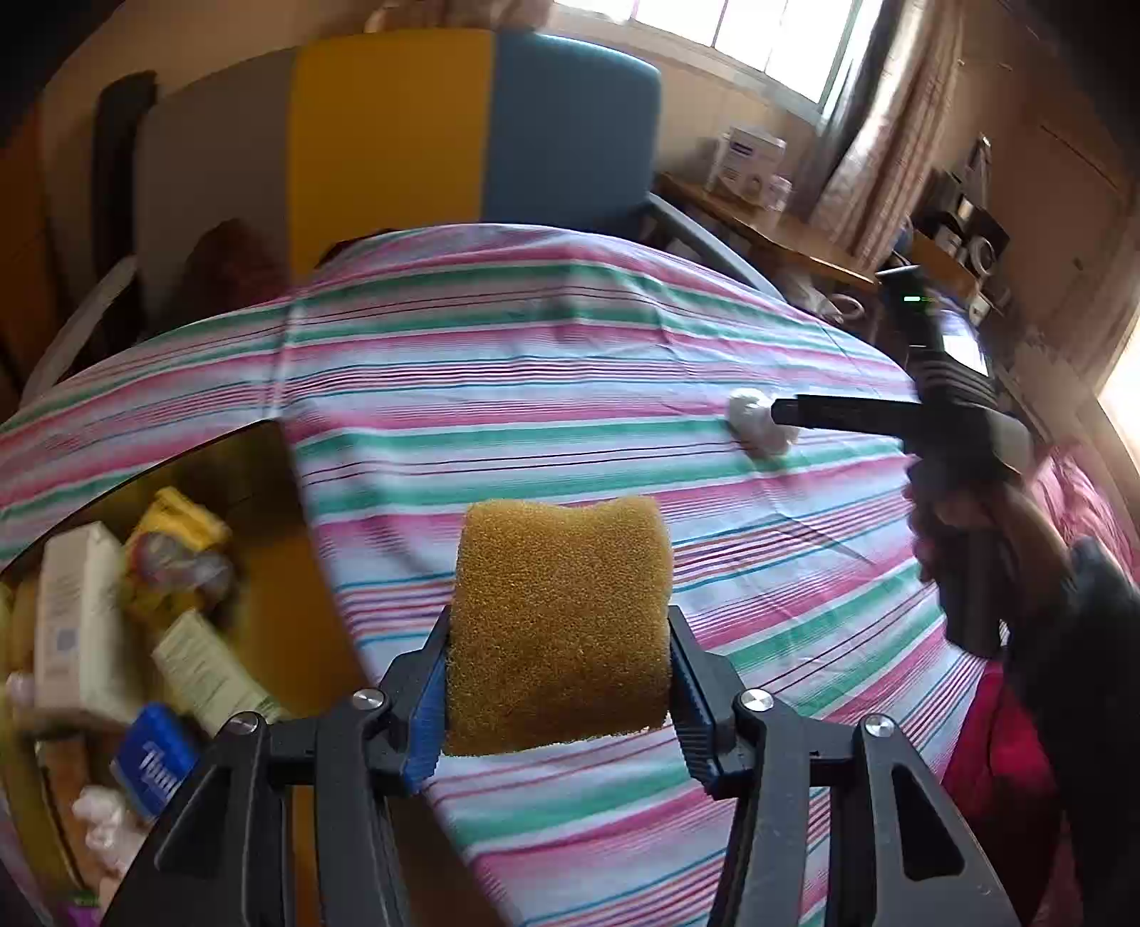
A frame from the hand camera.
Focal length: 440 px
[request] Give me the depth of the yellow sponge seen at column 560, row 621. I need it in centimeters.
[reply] 9.4 centimeters.
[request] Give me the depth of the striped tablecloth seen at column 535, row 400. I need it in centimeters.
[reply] 32.0 centimeters.
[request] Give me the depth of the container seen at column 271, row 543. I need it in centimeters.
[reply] 20.8 centimeters.
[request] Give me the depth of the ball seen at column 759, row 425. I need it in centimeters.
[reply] 33.2 centimeters.
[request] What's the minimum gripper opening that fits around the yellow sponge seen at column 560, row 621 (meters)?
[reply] 0.049 meters.
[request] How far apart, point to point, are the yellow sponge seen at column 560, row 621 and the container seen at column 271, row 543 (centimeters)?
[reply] 19.9 centimeters.
